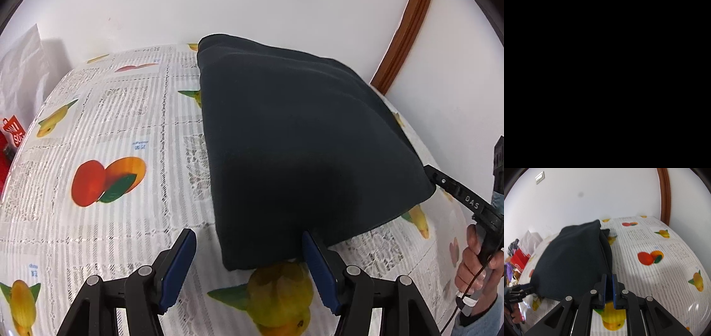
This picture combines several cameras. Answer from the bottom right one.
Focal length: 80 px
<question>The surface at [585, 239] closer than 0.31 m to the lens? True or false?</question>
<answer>true</answer>
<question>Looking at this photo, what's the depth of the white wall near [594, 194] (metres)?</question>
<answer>~0.352 m</answer>
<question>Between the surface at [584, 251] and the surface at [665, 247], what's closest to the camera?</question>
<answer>the surface at [584, 251]</answer>
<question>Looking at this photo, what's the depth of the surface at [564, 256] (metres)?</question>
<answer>~0.162 m</answer>
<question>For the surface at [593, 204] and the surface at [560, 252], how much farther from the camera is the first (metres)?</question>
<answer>~0.222 m</answer>
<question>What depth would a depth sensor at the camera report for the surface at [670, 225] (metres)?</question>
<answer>~0.406 m</answer>
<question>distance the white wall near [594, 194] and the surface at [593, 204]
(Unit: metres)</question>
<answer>~0.067 m</answer>
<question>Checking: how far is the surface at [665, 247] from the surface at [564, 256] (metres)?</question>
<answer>~0.298 m</answer>
